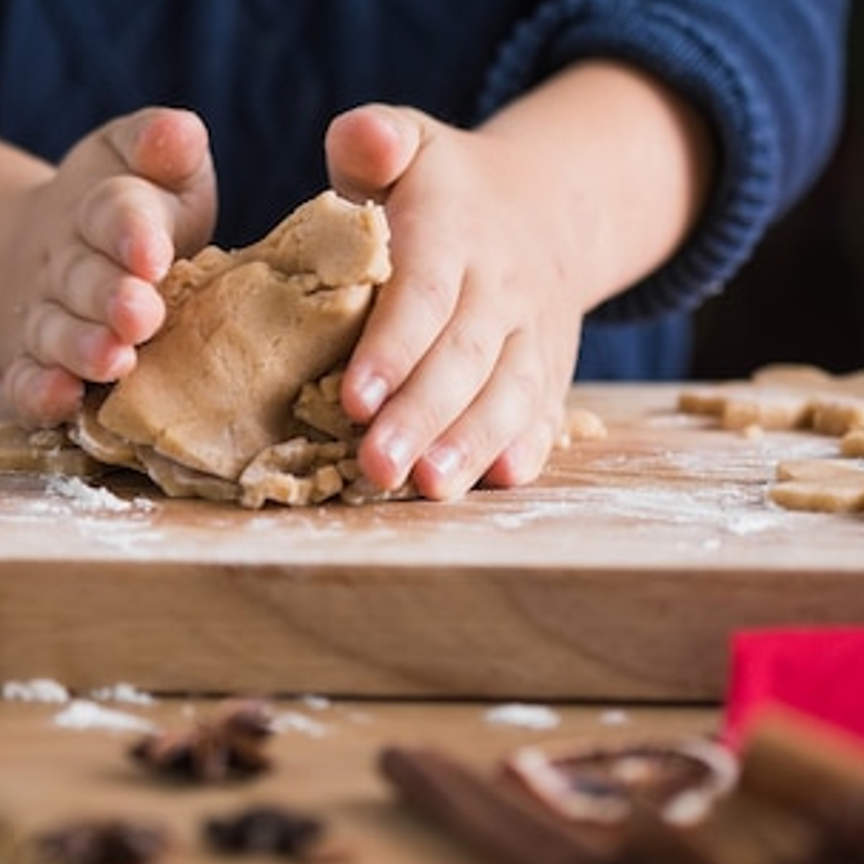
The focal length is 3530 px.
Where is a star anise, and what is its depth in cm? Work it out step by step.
Location: (212, 745)
Edge pixels: (135, 759), (272, 731)
Span in pixels = √((272 − 135)² + (759 − 731)²) = 140 px
Physical span ≈ 2.7 cm
Distance from the camera = focal length × physical span ÷ span in pixels = 3530 × 2.7 ÷ 140 = 68.1 cm
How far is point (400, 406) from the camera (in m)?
0.83
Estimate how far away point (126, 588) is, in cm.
76.0
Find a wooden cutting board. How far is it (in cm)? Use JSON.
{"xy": [255, 583], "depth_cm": 75.9}
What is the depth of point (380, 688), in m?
0.75
